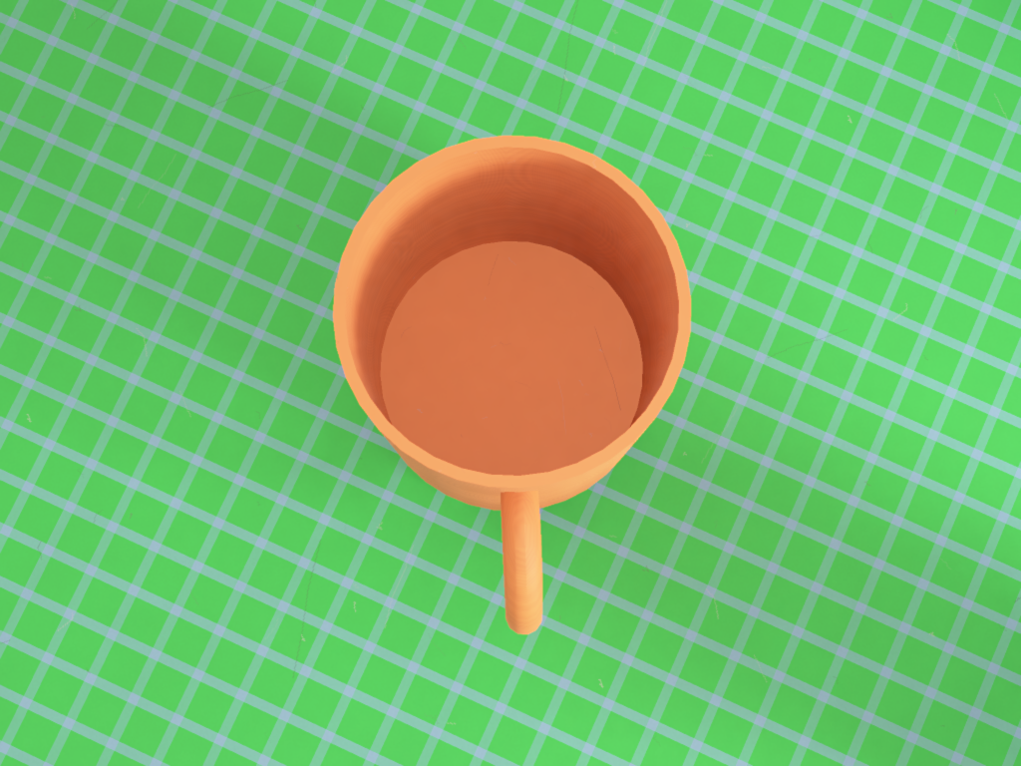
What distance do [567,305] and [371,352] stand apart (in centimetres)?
7.0

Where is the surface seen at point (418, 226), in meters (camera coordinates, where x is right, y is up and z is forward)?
(-0.026, 0.044, 0.420)

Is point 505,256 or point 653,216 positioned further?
point 505,256

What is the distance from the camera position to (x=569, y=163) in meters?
0.381

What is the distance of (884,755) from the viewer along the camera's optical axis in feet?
1.510

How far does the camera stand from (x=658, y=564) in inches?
18.43

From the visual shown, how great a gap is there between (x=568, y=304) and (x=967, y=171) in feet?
0.451

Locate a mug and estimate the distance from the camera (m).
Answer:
(512, 329), 0.474 m

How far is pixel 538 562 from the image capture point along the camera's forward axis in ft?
1.245

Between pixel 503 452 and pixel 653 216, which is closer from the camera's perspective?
pixel 653 216

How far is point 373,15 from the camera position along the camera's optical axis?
493mm

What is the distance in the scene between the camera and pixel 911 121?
488 mm

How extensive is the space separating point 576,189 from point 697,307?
0.093 m

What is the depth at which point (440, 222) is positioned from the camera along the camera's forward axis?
43.2 cm

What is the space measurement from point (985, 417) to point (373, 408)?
0.700 ft

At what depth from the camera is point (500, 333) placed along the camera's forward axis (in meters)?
0.474

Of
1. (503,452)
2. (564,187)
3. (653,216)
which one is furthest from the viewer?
(503,452)

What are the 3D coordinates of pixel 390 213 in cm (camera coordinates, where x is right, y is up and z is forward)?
(-3.1, 4.4, 38.5)
